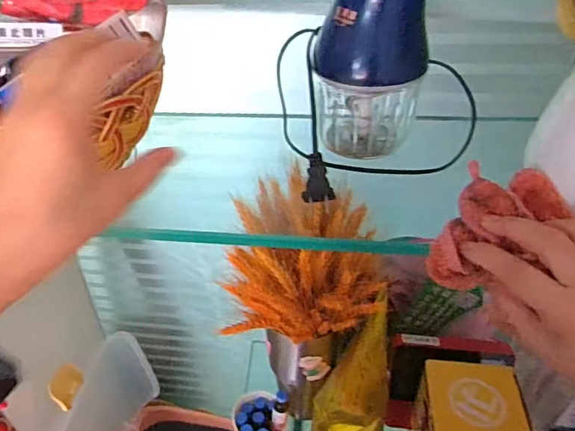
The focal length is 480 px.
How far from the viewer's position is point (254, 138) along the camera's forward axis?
544 mm

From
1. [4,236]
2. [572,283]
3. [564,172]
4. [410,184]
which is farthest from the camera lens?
[410,184]

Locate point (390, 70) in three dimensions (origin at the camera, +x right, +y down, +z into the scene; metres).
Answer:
(0.086, -0.124, 0.417)

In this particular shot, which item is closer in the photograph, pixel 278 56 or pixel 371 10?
pixel 371 10

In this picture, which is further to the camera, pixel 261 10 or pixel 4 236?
pixel 261 10

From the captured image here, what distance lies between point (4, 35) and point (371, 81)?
304mm

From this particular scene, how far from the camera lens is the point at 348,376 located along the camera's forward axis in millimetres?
491

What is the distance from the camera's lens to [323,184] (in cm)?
39.5

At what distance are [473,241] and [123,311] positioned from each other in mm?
634

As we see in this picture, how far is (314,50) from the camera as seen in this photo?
427 millimetres

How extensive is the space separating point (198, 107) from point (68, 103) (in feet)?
0.989

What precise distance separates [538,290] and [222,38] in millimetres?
370

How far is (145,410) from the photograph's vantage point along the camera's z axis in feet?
2.801

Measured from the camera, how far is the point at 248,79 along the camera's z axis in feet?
1.670

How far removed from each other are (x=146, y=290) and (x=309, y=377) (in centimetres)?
33.7

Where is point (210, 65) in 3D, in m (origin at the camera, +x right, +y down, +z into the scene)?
(-0.084, -0.162, 0.506)

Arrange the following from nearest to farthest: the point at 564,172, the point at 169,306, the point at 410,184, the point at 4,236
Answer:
the point at 4,236 → the point at 564,172 → the point at 410,184 → the point at 169,306

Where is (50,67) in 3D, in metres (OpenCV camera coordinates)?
(-0.123, -0.077, 0.237)

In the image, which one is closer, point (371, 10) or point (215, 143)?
point (371, 10)

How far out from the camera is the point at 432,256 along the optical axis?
0.359m

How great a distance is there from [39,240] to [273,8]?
35.2 cm

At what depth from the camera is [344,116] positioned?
43.5 centimetres

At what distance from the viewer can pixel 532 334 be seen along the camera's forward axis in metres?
0.344
